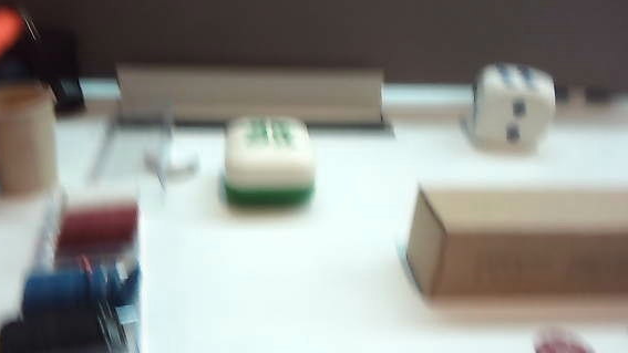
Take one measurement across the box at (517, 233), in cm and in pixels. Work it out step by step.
Physical span ~ 7.9 cm
Opposite edges: (517, 189), (517, 293)
Span in the image = 293 - 189 = 104 px
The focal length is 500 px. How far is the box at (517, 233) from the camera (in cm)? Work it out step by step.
Depth = focal length * physical span / span in the image = 500 * 7.9 / 104 = 38.0 cm
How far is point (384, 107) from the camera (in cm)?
73.9
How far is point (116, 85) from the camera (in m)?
0.729
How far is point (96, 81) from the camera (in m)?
0.726
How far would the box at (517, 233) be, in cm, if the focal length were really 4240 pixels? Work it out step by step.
Depth = focal length * physical span / span in the image = 4240 * 7.9 / 104 = 322.1 cm
